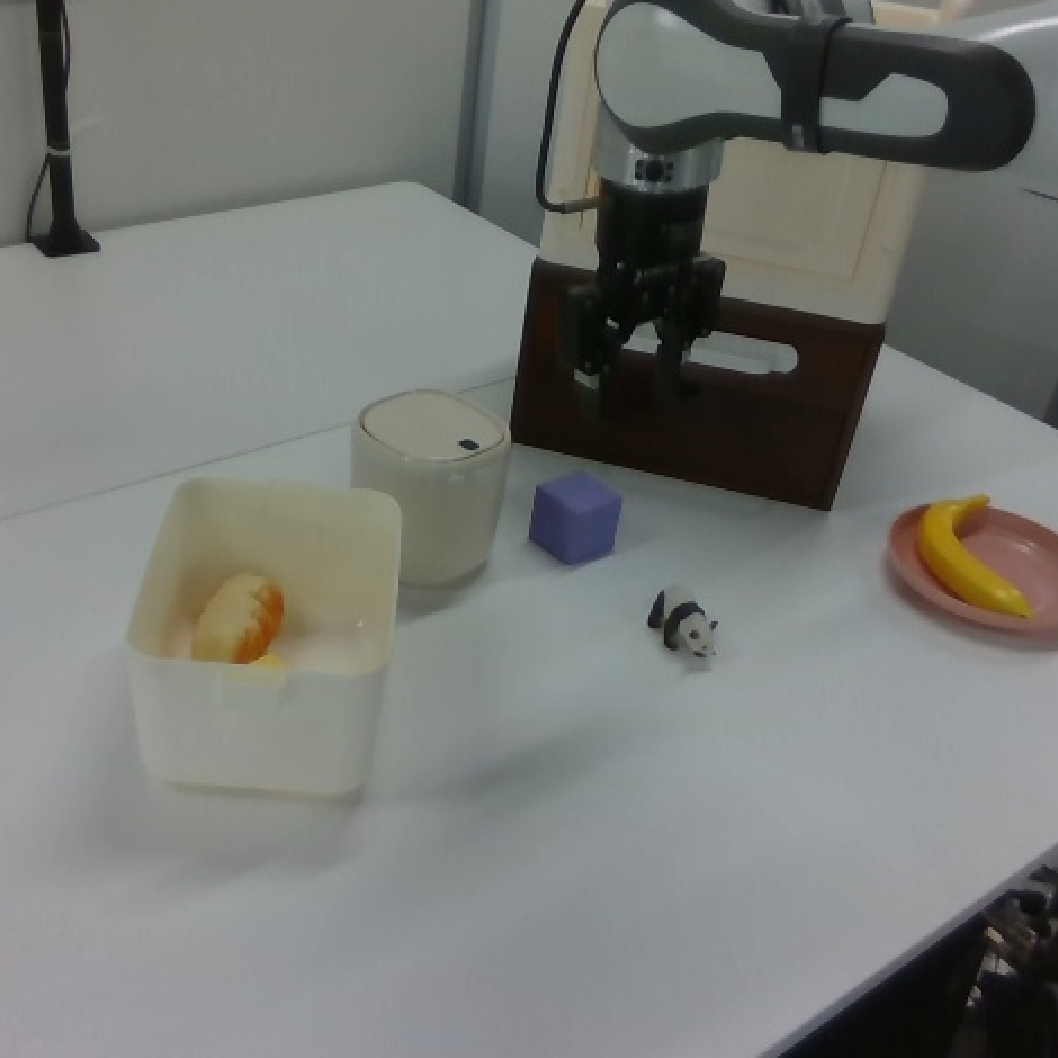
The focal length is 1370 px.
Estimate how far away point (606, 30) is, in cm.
76.7
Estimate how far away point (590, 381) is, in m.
0.984
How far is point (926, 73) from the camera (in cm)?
65.5
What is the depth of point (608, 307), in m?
0.971
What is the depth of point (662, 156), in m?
0.888
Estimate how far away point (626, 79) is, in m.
0.759
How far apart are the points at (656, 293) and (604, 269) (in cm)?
4.7
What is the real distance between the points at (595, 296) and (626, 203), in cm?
6.8
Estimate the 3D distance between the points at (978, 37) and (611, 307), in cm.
34.9
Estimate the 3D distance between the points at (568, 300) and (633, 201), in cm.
8.0
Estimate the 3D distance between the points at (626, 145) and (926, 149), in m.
0.260
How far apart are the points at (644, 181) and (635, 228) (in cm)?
3.5
